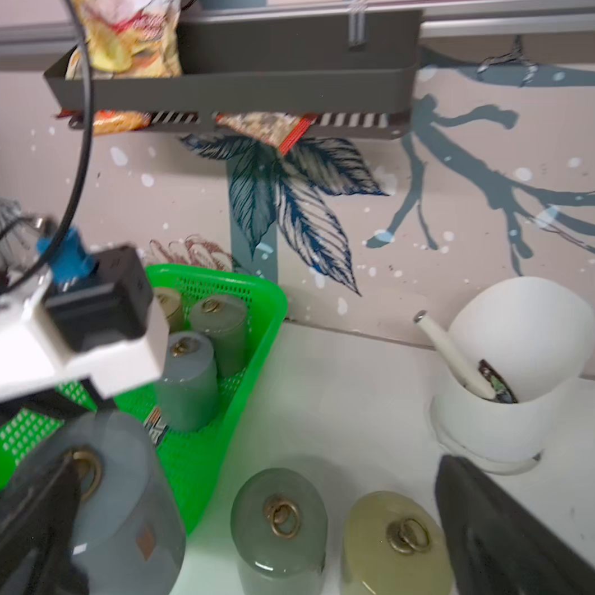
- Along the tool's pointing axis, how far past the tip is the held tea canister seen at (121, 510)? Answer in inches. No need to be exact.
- It's 2 inches.
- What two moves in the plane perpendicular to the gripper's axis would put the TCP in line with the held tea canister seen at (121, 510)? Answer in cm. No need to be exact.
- Move the gripper 6 centimeters left and 9 centimeters down.
